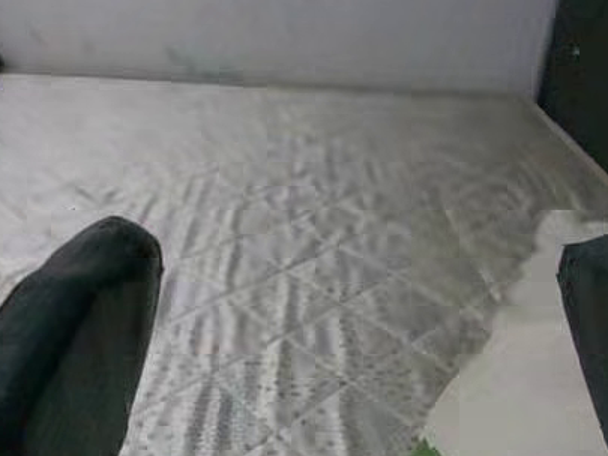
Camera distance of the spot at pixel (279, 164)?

42 inches

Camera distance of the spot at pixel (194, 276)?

31 inches

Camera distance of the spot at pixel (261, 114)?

50 inches

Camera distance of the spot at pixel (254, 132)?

46 inches

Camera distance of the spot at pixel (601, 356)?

4 inches

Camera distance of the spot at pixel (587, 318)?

4 inches

